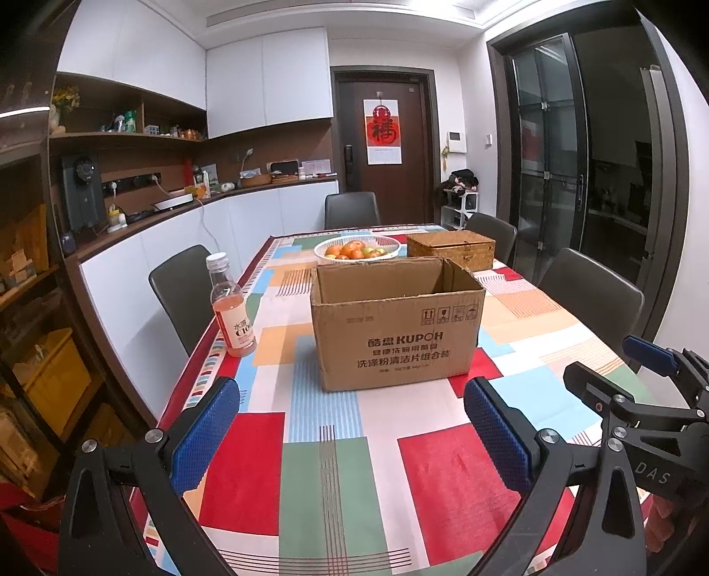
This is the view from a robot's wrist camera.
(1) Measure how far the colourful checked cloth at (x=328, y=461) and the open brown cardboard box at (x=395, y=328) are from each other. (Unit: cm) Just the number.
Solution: 18.8
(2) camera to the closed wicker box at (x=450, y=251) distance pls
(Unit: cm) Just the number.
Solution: 71.3
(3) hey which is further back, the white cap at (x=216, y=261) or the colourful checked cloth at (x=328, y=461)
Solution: white cap
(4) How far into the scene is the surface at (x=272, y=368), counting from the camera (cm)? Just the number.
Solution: 45.2
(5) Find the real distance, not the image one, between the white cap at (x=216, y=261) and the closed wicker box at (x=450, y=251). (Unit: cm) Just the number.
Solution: 58.8
